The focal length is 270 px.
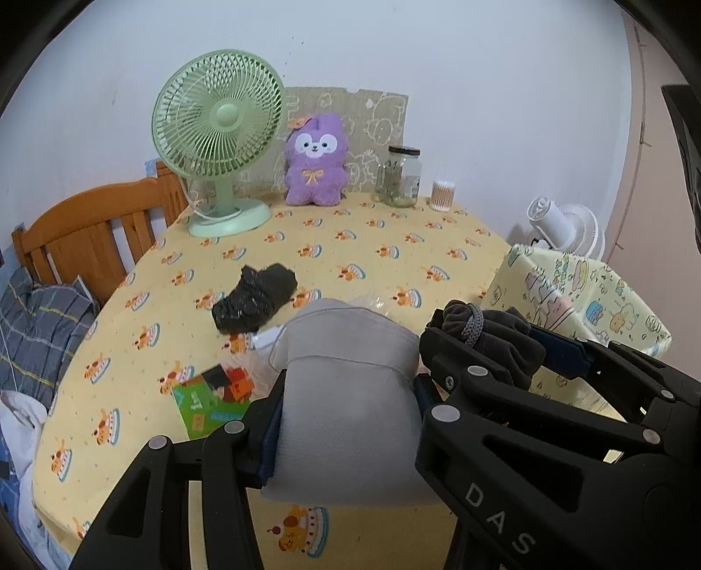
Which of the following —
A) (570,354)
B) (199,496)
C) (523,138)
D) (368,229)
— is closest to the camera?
(570,354)

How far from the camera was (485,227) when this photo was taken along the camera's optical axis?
1.767 ft

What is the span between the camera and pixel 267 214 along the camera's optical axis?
49.1 centimetres

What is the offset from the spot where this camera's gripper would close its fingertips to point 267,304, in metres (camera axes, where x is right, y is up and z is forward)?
(-0.084, 0.036, 0.125)

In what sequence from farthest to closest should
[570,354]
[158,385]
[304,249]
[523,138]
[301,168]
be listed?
1. [523,138]
2. [301,168]
3. [304,249]
4. [158,385]
5. [570,354]

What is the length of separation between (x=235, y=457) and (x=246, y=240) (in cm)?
40.6

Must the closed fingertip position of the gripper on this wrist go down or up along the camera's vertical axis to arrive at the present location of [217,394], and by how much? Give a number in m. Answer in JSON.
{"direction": "down", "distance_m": 0.028}

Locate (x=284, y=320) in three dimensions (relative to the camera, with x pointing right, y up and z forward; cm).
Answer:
(-7.0, -1.4, 26.9)

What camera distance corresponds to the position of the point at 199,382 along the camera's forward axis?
17.3 cm

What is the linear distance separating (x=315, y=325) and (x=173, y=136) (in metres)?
0.366

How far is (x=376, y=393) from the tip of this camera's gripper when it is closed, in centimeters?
4.0

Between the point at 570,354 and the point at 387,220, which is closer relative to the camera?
the point at 570,354

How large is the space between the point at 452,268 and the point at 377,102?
1.524ft

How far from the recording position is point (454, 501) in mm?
47

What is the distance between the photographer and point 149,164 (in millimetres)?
473

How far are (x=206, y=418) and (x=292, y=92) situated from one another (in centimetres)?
65.1

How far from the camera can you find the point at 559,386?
0.149 metres

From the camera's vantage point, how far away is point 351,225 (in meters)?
0.471

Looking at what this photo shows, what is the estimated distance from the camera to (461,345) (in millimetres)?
106

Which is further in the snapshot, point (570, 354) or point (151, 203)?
point (151, 203)

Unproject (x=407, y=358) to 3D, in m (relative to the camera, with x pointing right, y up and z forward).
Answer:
(0.023, -0.022, 0.113)

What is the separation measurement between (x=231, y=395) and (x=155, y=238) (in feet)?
2.279

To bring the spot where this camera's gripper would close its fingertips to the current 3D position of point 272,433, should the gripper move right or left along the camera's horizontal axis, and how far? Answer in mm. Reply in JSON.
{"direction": "left", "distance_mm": 25}

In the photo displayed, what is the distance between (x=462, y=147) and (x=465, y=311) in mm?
697

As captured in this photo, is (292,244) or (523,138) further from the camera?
(523,138)

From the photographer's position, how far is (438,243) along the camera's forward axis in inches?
17.35

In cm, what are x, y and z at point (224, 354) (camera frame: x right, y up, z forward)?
(-11.9, -4.4, 22.6)
